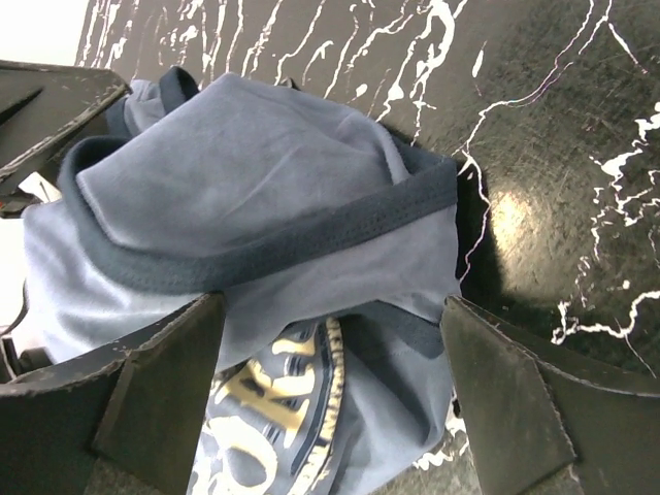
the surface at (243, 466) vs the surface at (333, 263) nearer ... surface at (333, 263)
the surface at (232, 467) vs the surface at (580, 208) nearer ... surface at (580, 208)
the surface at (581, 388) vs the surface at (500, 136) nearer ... surface at (581, 388)
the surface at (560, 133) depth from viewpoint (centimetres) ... 14.7
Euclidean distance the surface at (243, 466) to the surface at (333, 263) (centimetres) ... 9.6
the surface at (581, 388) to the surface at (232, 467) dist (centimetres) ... 14.9
